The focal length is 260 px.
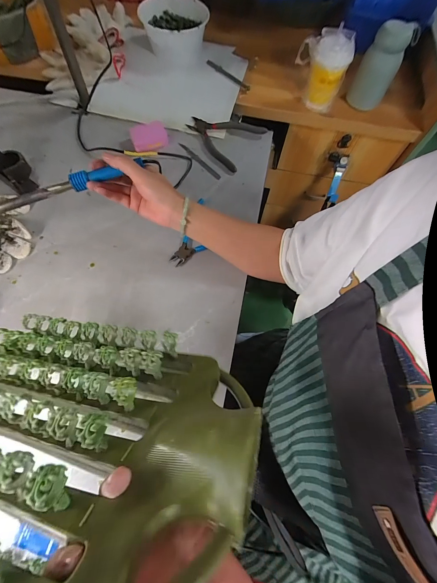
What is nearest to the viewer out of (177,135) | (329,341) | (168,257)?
(329,341)

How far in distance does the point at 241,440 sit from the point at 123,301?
0.34m

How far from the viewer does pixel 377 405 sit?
0.709ft

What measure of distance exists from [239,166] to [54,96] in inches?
19.28

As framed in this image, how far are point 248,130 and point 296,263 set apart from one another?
38.4 centimetres

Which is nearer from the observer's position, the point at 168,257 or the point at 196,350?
the point at 196,350

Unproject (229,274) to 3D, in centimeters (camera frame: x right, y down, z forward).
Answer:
(2.0, -3.0, 47.2)

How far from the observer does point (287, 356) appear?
0.37m

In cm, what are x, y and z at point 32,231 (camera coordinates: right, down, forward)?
(-35.0, -11.3, 49.5)

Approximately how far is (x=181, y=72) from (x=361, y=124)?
474 mm

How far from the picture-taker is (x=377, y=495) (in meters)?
0.20

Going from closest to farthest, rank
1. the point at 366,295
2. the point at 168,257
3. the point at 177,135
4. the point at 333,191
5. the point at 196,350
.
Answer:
the point at 366,295
the point at 196,350
the point at 168,257
the point at 177,135
the point at 333,191

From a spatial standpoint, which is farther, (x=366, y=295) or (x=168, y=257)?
(x=168, y=257)

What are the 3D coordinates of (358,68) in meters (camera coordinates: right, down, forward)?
(0.299, -0.475, 0.560)

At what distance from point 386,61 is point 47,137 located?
0.76m

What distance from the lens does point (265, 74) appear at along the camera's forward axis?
68.7 centimetres

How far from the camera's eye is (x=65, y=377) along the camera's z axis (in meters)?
0.23

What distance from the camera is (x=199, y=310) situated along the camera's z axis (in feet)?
1.47

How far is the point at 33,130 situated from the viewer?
0.62m

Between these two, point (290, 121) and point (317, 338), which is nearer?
point (317, 338)

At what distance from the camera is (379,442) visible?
208mm

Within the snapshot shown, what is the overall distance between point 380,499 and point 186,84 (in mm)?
890

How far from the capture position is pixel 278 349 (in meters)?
0.52
